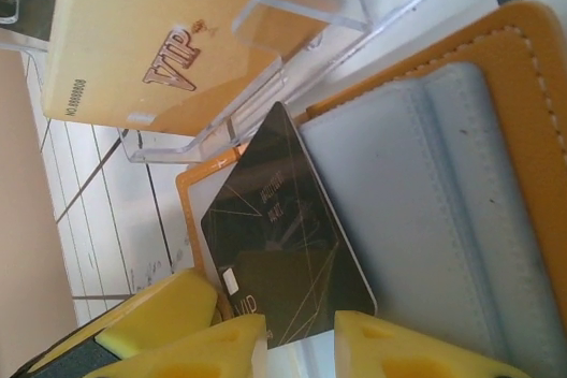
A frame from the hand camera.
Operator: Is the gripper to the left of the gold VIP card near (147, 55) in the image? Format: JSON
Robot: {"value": false}
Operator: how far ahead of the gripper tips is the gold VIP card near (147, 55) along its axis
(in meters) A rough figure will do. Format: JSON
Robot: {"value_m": 0.04}
